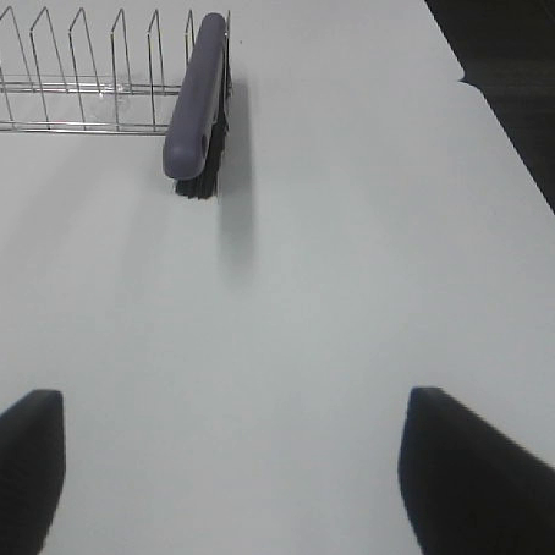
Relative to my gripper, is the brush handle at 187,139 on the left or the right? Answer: left
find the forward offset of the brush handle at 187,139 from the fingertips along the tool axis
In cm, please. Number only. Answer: 32.0
